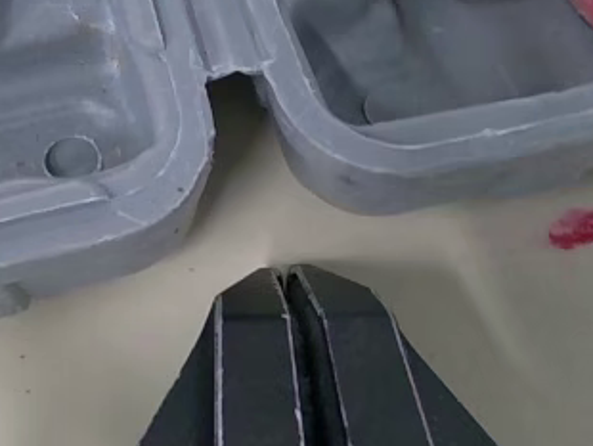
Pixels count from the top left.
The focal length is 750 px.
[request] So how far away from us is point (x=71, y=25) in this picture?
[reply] 10.5 cm
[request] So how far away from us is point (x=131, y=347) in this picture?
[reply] 9.9 cm
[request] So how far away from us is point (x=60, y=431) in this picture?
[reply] 9.4 cm
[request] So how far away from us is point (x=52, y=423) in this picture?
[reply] 9.5 cm
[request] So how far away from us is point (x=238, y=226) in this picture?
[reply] 10.6 cm
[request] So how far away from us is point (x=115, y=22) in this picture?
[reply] 10.2 cm
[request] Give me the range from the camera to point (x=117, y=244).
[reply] 8.4 cm
